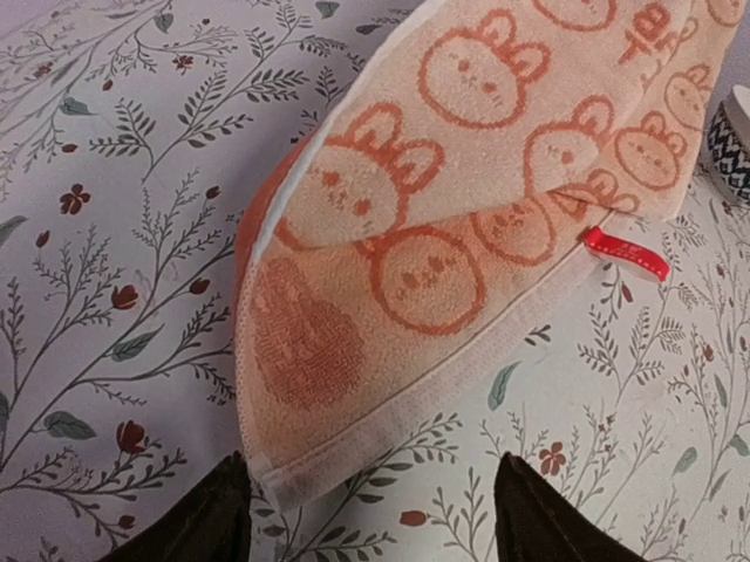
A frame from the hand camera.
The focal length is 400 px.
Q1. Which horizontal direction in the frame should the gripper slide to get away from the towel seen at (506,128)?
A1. left

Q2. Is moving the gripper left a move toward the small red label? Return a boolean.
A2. false

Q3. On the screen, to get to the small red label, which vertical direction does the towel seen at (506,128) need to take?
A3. down

